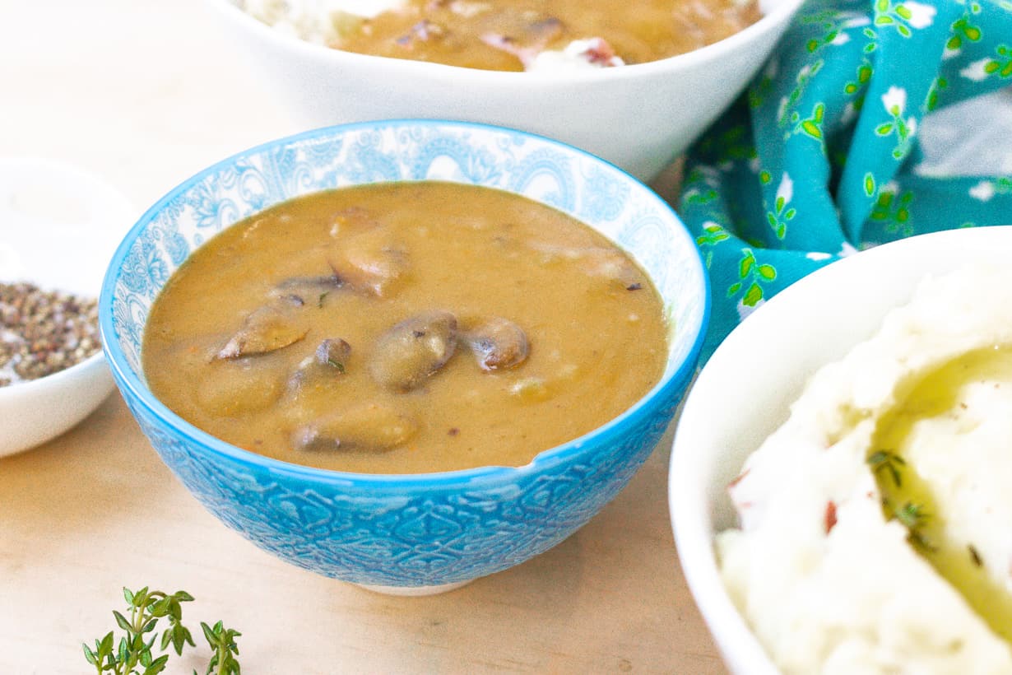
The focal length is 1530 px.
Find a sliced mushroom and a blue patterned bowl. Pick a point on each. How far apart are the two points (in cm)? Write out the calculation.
Sliced mushroom: pixel (357, 430), depth ≈ 30.4 cm
Blue patterned bowl: pixel (403, 505), depth ≈ 28.4 cm
Offset in the image plane ≈ 1.6 cm
Depth offset = 30.4 - 28.4 = 2.0 cm
Straight-line distance = √(offset in the image plane² + depth offset²) = √(1.6² + 2.0²) = 2.6 cm
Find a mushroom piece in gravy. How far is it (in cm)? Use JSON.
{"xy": [498, 344], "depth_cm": 32.3}
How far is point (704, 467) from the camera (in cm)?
28.6
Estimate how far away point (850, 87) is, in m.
0.413
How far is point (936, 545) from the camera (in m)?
0.267
